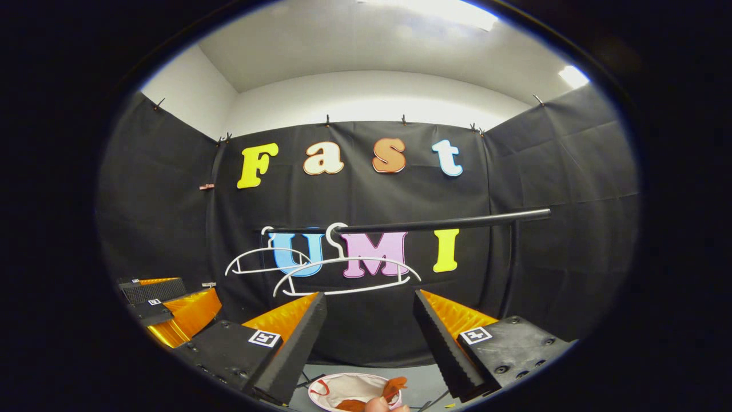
closest to cam between pixel [319, 284] and pixel [348, 129]? pixel [319, 284]
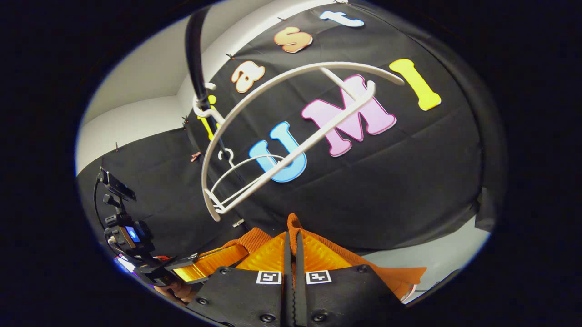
closest to cam between pixel [203, 230] and pixel [309, 129]? pixel [309, 129]
